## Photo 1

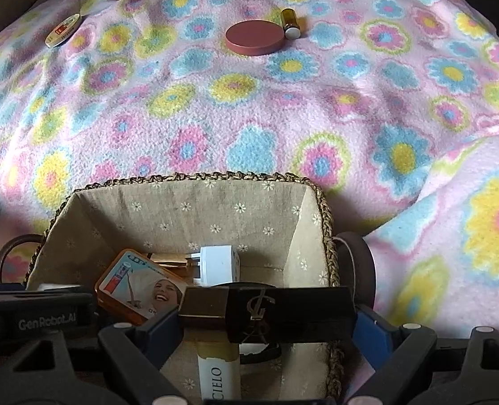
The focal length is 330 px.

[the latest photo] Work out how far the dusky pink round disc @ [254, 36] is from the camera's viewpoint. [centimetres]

It's roughly 38.3 cm from the lens.

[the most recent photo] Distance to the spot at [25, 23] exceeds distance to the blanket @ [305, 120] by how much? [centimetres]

The spot at [25, 23] sits 20.1 cm further back.

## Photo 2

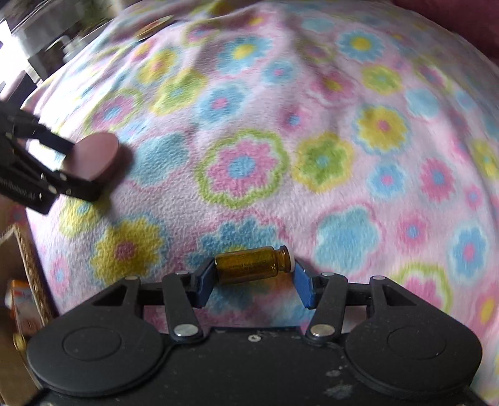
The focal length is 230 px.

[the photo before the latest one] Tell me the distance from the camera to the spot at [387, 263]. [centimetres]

Somewhere near 19.3 cm.

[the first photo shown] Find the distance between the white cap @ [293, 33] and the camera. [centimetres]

The white cap @ [293, 33] sits about 38.9 cm away.

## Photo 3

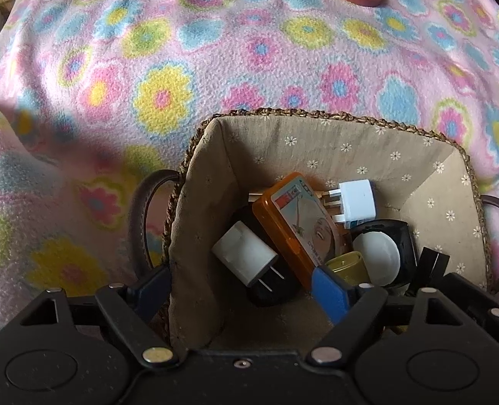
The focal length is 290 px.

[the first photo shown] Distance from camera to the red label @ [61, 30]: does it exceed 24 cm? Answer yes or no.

Yes

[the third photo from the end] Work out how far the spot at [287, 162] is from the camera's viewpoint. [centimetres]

Roughly 27.9 cm from the viewpoint.

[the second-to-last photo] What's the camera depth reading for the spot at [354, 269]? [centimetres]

It's 15.2 cm away.

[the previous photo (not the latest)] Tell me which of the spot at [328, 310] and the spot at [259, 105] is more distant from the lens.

The spot at [259, 105], I'd say.

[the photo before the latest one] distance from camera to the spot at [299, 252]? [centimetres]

Depth: 16.4 cm.

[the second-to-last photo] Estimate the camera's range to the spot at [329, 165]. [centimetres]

It's 18.4 cm away.

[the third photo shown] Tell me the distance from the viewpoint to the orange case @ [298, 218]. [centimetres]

Around 21.2 cm.

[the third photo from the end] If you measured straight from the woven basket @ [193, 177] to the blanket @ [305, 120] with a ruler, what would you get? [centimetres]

I get 11.1 cm.

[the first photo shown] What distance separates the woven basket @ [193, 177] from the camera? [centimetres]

Roughly 27.1 cm from the viewpoint.

